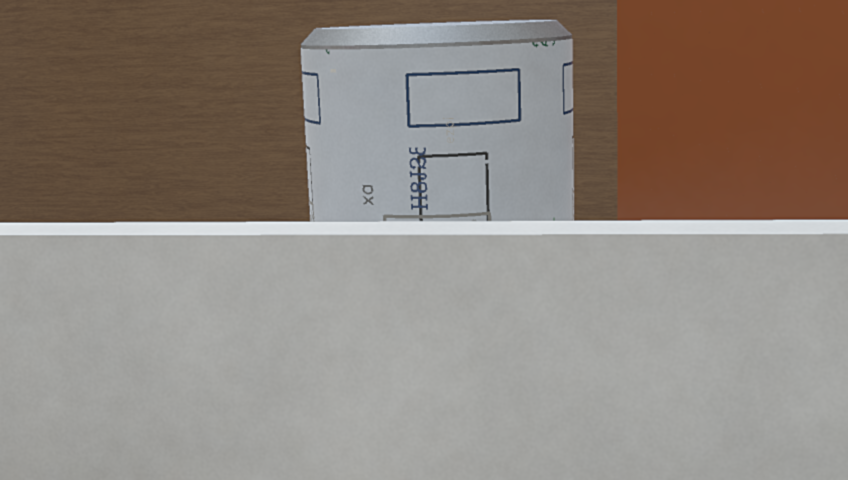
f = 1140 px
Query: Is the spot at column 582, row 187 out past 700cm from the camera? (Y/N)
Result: N.
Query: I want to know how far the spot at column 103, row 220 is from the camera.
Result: 351cm.
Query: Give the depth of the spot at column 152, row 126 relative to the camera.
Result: 340cm.
